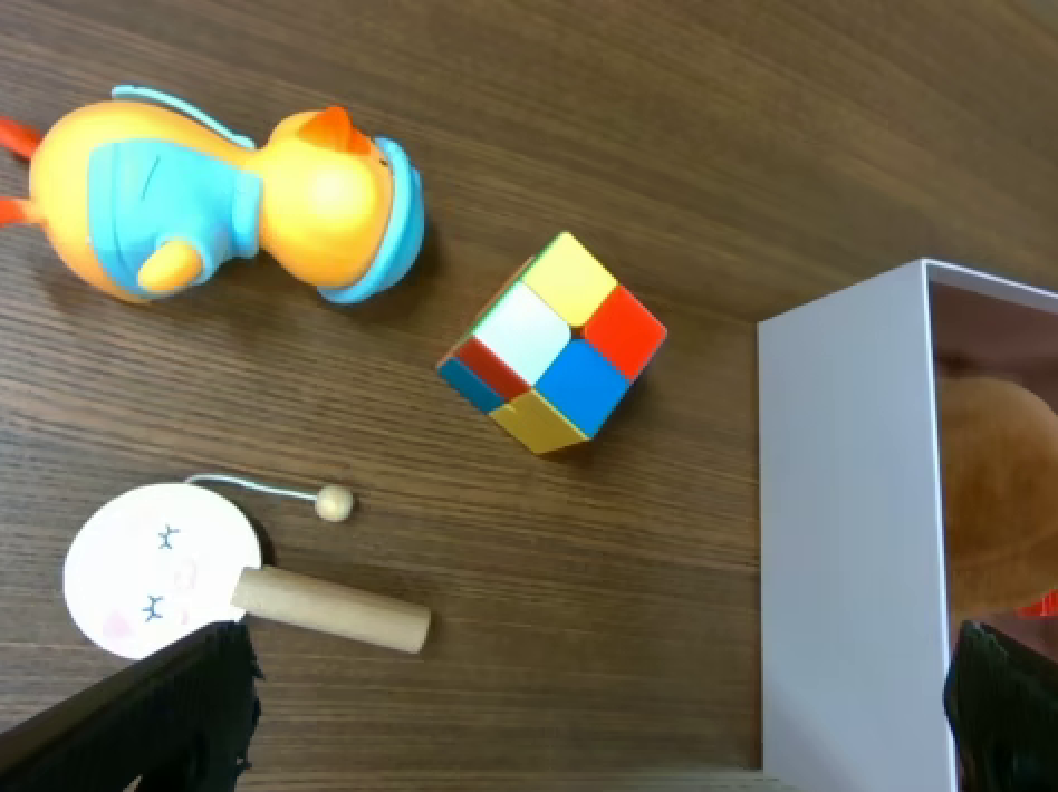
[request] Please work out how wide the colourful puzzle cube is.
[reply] About 51 mm.
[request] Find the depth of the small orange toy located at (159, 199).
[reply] About 186 mm.
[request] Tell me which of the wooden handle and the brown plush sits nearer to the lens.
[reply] The wooden handle.
